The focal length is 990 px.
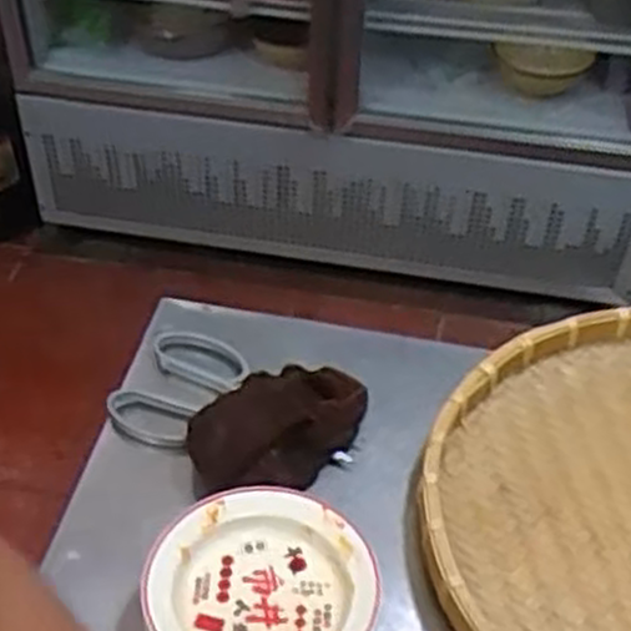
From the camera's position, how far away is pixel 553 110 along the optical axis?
1.700m

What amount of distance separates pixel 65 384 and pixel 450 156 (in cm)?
79.1

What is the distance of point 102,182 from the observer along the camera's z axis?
174.4 centimetres

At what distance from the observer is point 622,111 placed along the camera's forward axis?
1.663 metres

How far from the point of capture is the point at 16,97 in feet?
5.194

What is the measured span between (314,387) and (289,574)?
16.1 cm

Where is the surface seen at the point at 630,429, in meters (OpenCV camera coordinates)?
(0.257, 0.096, 0.815)

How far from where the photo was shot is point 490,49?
1.696m

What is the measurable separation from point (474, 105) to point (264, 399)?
3.669 feet

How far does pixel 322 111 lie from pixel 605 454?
1.013 meters

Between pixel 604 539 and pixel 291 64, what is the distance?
3.640ft

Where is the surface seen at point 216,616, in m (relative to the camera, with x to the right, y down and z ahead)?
(-0.066, 0.200, 0.636)

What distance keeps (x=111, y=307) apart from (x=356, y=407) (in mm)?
1121

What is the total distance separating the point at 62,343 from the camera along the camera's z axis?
5.922 ft

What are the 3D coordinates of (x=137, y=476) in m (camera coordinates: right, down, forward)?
(-0.205, 0.188, 1.120)

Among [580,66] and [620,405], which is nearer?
[620,405]

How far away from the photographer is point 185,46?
1.624 m

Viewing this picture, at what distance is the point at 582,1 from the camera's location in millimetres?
1754

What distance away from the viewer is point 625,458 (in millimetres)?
791
